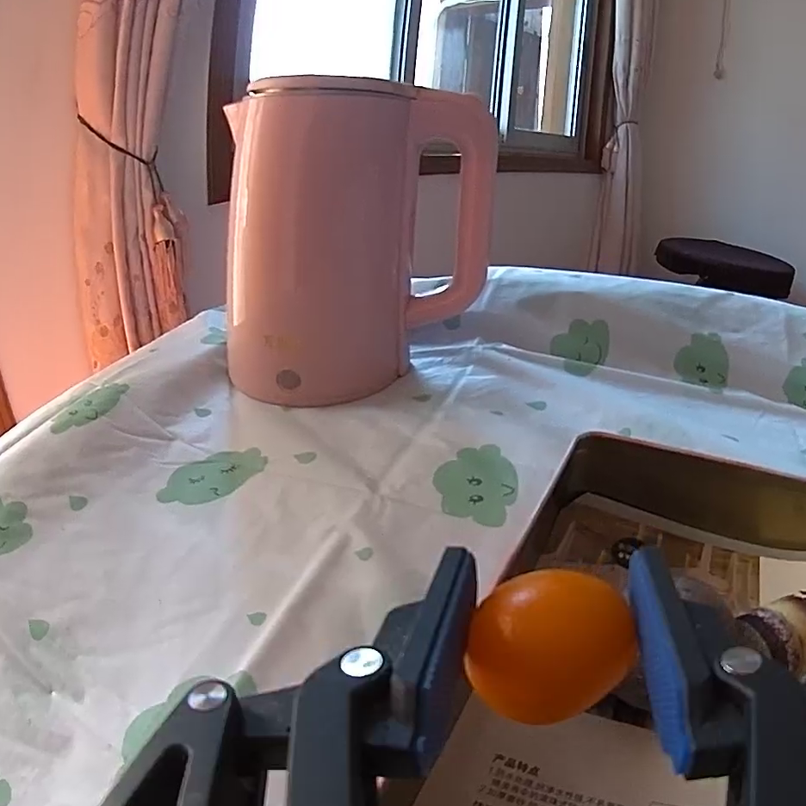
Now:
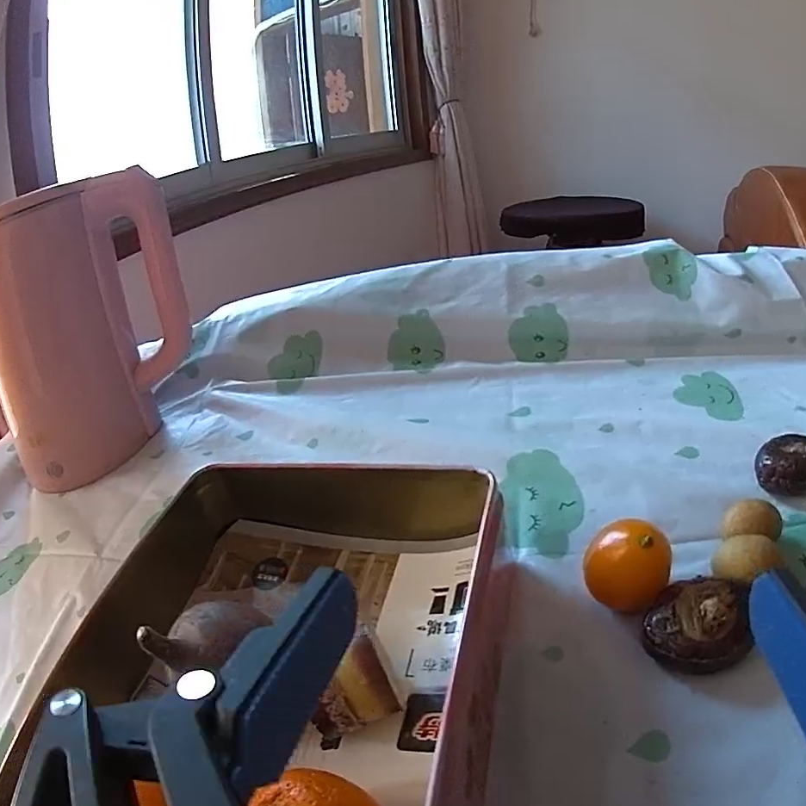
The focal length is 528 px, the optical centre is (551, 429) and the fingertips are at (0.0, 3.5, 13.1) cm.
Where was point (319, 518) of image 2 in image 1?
[676, 508]
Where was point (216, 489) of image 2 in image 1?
[588, 456]
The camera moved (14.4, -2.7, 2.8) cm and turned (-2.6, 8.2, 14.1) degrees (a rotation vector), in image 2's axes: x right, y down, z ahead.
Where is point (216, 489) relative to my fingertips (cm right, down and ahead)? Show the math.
In image 1: (588, 456)
Lens distortion: too large to triangulate
Depth ≈ 21.5 cm
Right of the camera ≈ -16.1 cm
Down from the camera ≈ 2.9 cm
From the fingertips = (right, down, depth) − fingertips = (-16.1, 2.9, 21.5) − (0.0, 3.5, 13.1) = (-16.1, -0.6, 8.4) cm
Would the fingertips close on that exact spot? no
